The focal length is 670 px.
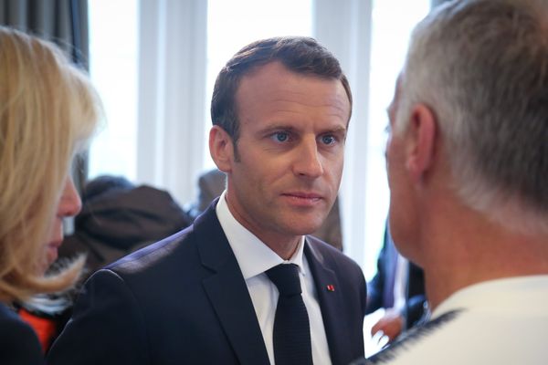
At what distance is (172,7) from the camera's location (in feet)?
13.1

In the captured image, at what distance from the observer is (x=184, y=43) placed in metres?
4.02

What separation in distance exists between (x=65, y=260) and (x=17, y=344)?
3.94ft

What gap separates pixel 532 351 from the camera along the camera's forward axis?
31.6 inches

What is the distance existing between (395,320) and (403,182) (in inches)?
62.7

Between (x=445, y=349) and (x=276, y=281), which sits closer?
(x=445, y=349)

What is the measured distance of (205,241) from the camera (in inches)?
60.6

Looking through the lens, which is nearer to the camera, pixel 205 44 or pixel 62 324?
pixel 62 324

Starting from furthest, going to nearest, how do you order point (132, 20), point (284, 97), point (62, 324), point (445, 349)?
point (132, 20)
point (62, 324)
point (284, 97)
point (445, 349)

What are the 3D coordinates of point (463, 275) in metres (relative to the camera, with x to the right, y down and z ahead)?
(0.25, 0.12, 0.89)

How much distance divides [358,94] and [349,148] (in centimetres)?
33

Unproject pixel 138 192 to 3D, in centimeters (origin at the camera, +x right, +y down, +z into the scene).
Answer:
(-46, 3, 228)

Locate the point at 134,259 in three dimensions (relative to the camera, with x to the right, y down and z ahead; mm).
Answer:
(-305, 169, 1464)

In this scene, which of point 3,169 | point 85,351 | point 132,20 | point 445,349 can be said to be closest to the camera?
point 445,349

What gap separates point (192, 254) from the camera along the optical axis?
4.99 ft

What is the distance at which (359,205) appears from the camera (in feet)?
13.4

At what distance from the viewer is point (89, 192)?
2.43 metres

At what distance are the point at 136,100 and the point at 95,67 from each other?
0.98ft

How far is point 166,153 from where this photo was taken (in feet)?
13.2

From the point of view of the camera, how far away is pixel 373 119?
411 centimetres

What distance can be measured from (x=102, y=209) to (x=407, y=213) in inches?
57.2

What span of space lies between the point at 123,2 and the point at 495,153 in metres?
3.42

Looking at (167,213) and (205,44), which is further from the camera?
(205,44)
